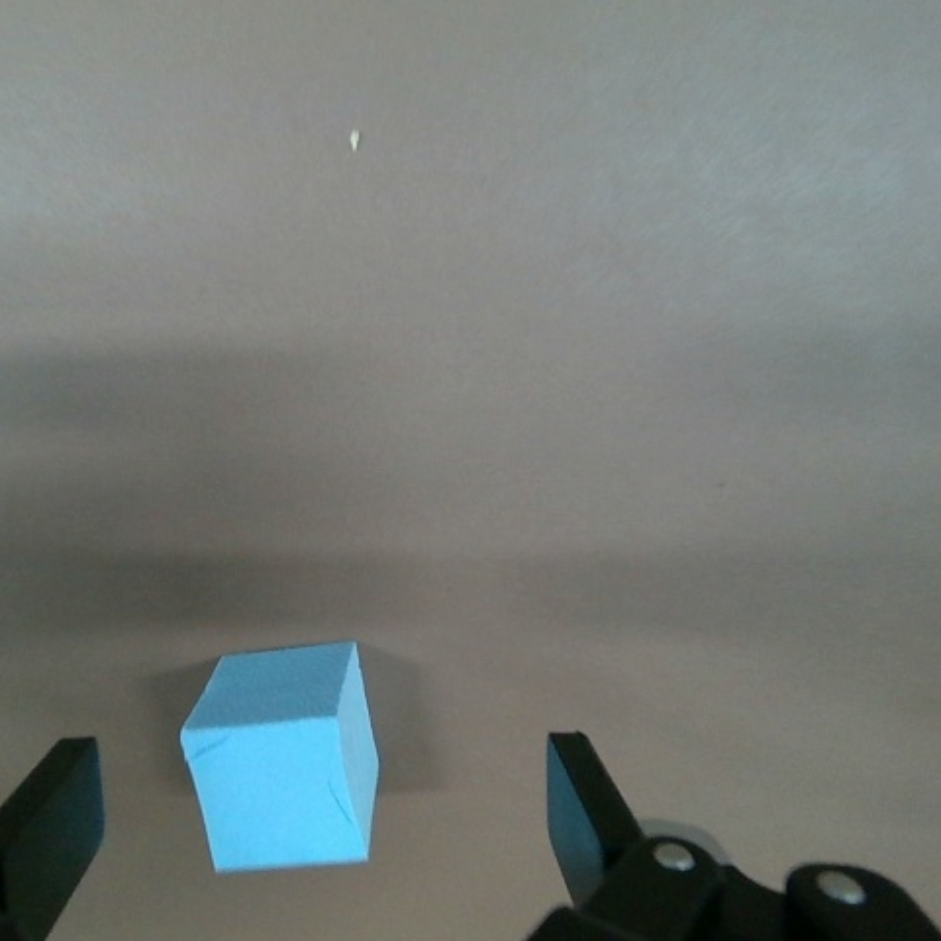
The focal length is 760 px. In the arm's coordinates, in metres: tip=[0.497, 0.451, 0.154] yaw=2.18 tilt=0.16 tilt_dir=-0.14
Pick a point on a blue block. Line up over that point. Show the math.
Blue block: pixel (277, 740)
Where the gripper would land: (386, 535)
Error right in the picture ≈ -0.033 m
Error up in the picture ≈ -0.058 m
Picture right, in the arm's axes = (cos(yaw), sin(yaw)) = (cos(2.18), sin(2.18)) = (-0.572, 0.820)
Picture up, in the arm's axes = (-sin(yaw), cos(yaw)) = (-0.820, -0.572)
Move = error right × picture right + error up × picture up = -0.033 × (-0.572, 0.820) + (-0.058) × (-0.820, -0.572) = (0.066, 0.006) m
Goal = tip + move = (0.497, 0.451) + (0.066, 0.006) = (0.563, 0.457) m
Distance to move = √(0.066² + 0.006²) = 0.066 m
Lined up to begin with (within 0.02 m)? 0.066 ≥ 0.02, so no
